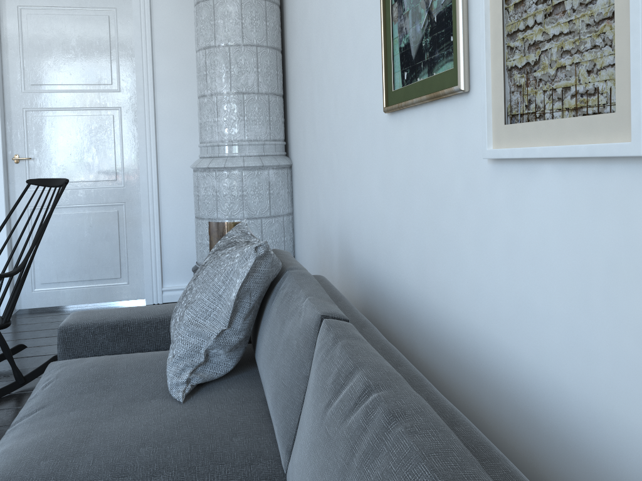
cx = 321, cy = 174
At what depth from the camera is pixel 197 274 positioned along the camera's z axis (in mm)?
1836

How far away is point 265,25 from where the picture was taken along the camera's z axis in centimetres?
370

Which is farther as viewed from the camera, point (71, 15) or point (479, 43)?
point (71, 15)

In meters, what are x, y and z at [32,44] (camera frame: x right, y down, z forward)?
(-2.09, -0.95, 4.00)

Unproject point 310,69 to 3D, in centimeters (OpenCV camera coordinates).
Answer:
(-6, -59, 309)

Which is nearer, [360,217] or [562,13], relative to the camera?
[562,13]

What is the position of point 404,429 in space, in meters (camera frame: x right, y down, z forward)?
(0.11, 0.35, 0.75)

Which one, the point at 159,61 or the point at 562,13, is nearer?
the point at 562,13

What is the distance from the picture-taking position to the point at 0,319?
8.91ft

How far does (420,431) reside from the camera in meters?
0.74

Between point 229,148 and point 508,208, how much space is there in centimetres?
273

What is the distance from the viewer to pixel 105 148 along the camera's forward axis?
13.5ft

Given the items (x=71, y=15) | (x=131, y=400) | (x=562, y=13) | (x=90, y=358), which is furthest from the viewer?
(x=71, y=15)

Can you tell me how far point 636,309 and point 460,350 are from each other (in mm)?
622

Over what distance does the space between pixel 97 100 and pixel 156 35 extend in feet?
2.14

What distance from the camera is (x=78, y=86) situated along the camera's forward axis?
13.4 ft

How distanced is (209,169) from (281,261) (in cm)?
184

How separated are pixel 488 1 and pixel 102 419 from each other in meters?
1.44

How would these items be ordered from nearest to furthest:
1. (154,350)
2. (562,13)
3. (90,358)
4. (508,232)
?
(562,13) < (508,232) < (90,358) < (154,350)

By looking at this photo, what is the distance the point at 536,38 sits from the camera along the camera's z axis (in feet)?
3.25

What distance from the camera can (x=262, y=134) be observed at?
369 cm

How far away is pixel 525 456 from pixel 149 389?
1113 mm

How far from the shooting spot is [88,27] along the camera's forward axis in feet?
13.4
